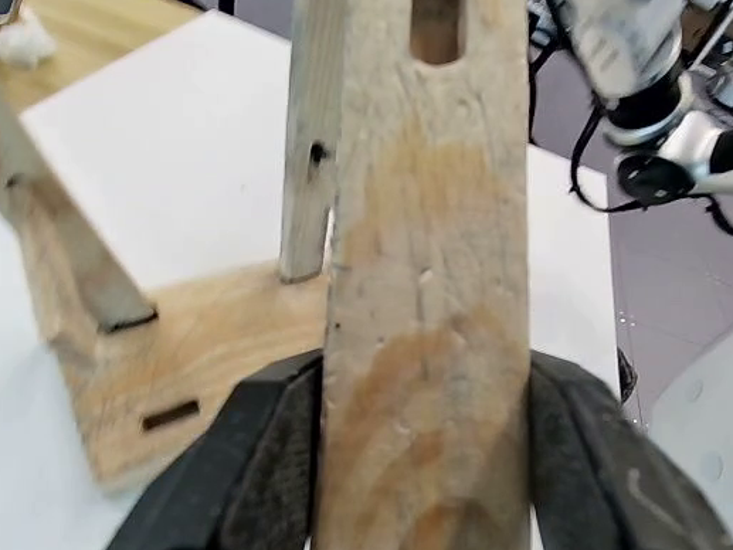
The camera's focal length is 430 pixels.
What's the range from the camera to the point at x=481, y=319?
80mm.

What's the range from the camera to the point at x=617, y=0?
283mm.

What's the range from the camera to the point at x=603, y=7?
289mm.

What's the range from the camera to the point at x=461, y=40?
95mm.

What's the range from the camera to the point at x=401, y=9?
94mm.

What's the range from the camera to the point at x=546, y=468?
69mm.

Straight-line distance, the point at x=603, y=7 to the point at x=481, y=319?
310mm.

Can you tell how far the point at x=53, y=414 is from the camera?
305mm.

